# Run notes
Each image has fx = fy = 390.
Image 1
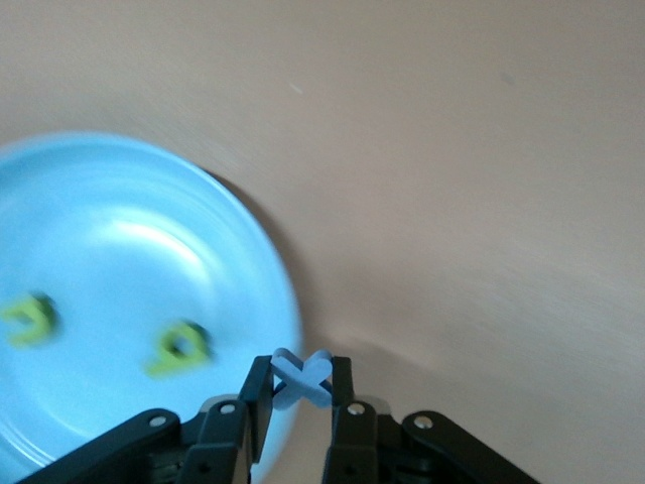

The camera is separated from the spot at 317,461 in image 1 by 21 centimetres.
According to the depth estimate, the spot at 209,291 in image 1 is 20 centimetres from the camera.
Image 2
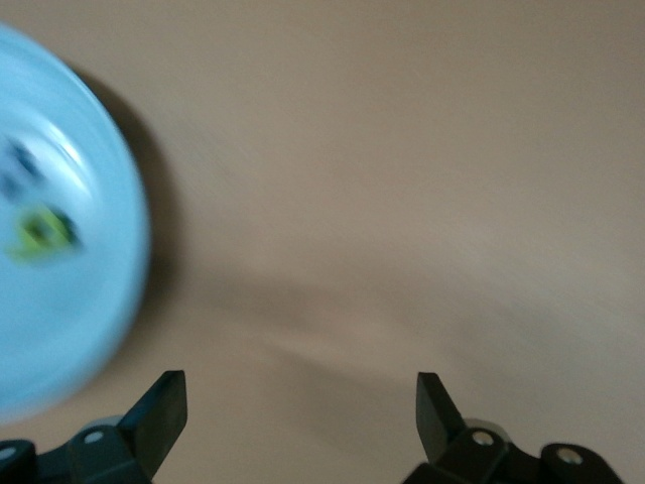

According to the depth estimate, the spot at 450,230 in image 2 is 22 centimetres from the camera.
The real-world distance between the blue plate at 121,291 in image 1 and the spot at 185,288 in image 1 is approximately 3 centimetres.
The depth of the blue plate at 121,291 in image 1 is 20 centimetres.
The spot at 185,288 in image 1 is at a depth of 20 centimetres.
